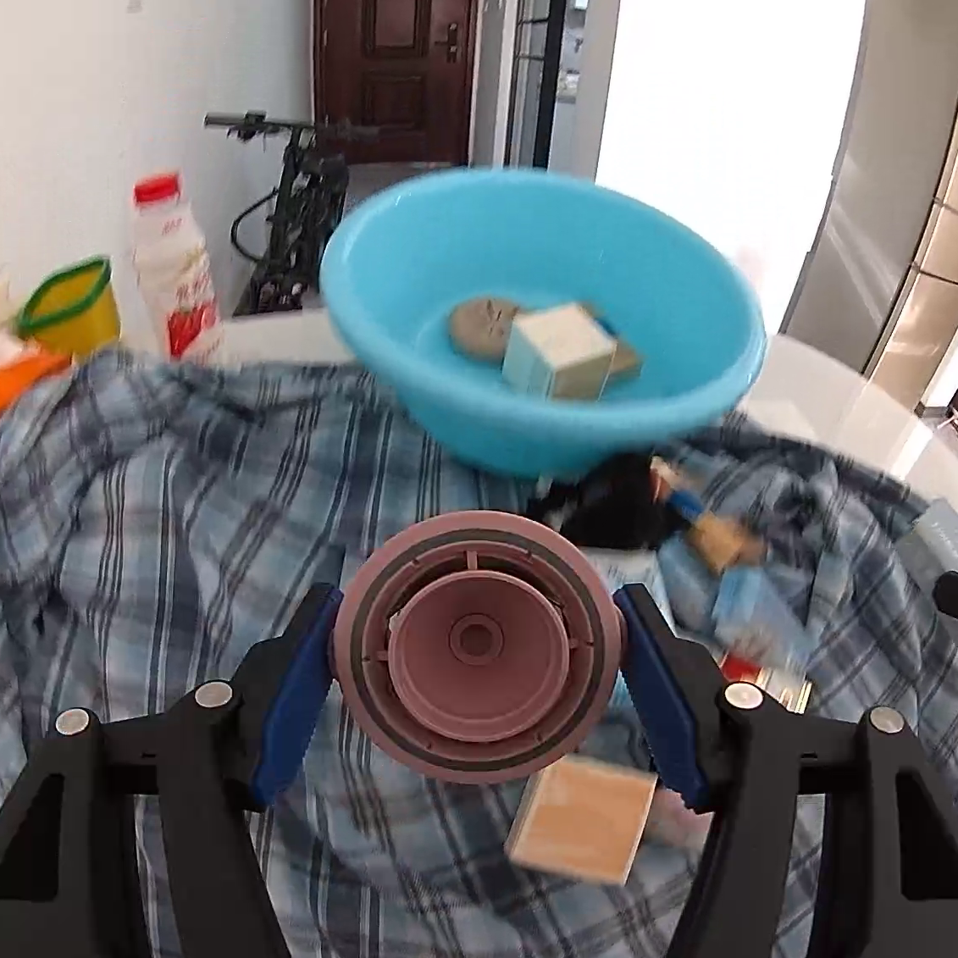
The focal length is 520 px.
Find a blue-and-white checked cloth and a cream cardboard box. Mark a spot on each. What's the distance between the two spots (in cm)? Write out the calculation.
Blue-and-white checked cloth: pixel (139, 527), depth ≈ 24.9 cm
Cream cardboard box: pixel (558, 362), depth ≈ 35.2 cm
Offset in the image plane ≈ 26.9 cm
Depth offset = 35.2 - 24.9 = 10.3 cm
Straight-line distance = sqrt(offset in the image plane^2 + depth offset^2) = sqrt(26.9^2 + 10.3^2) = 28.8 cm
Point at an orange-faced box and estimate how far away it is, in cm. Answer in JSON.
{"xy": [584, 827], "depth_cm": 16.9}
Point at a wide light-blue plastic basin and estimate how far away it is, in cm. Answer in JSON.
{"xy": [698, 325], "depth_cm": 37.0}
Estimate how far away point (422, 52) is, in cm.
302.1
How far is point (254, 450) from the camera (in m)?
0.33
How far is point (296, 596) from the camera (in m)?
0.27
